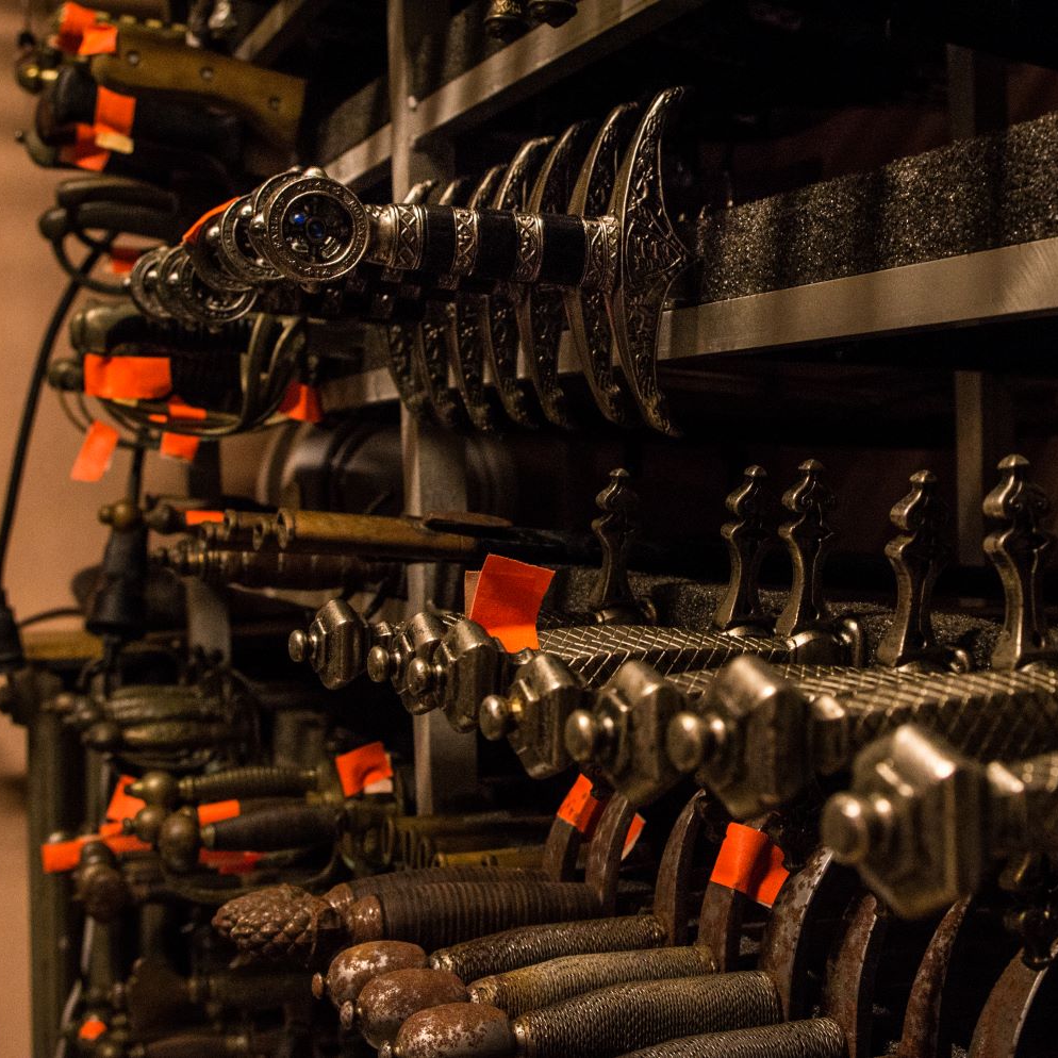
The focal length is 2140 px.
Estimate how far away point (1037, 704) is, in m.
0.59
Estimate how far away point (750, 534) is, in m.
0.77
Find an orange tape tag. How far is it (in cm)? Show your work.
Location: (510, 601)
Edge pixels: (509, 559), (513, 653)
Apparent span = √((513 − 509)² + (653 − 559)²) = 94 px
Actual span ≈ 3.3 cm
Depth = focal length × actual span ÷ apparent span = 2140 × 3.3 ÷ 94 = 75.1 cm
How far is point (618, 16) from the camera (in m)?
0.82
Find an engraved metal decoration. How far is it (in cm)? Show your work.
Location: (646, 261)
Edge pixels: (646, 420), (662, 92)
Apparent span = √((662 − 646)² + (420 − 92)²) = 328 px
Actual span ≈ 12.6 cm
Depth = focal length × actual span ÷ apparent span = 2140 × 12.6 ÷ 328 = 82.2 cm
